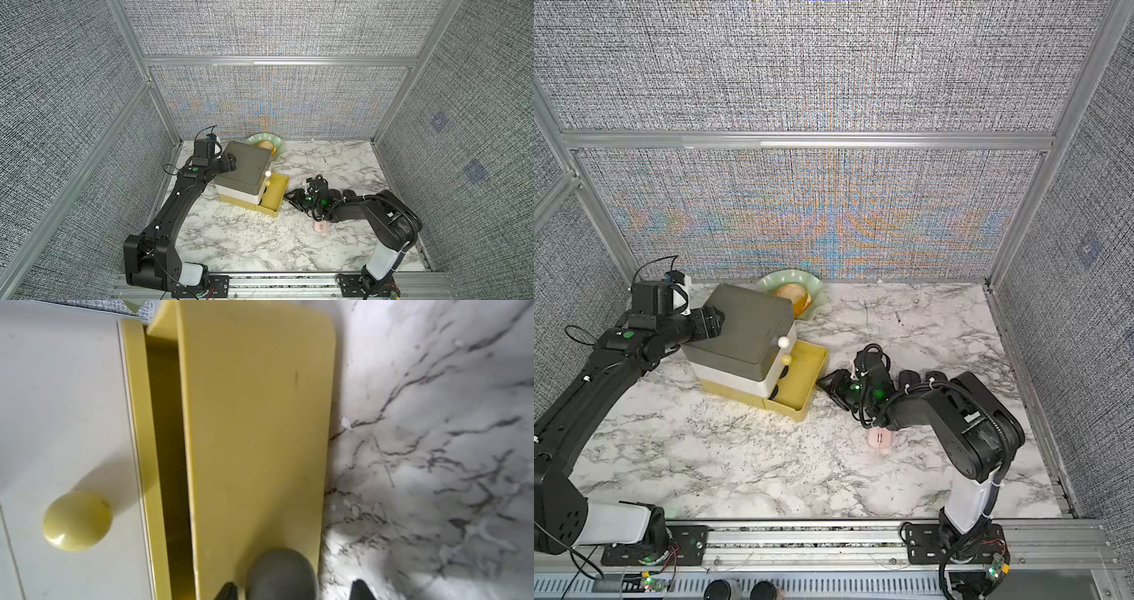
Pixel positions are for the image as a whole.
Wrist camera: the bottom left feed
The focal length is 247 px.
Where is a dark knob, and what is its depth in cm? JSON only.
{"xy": [282, 591], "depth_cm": 8.3}
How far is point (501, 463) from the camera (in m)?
0.06
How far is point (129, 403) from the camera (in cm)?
13.9
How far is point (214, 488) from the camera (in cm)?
8.2
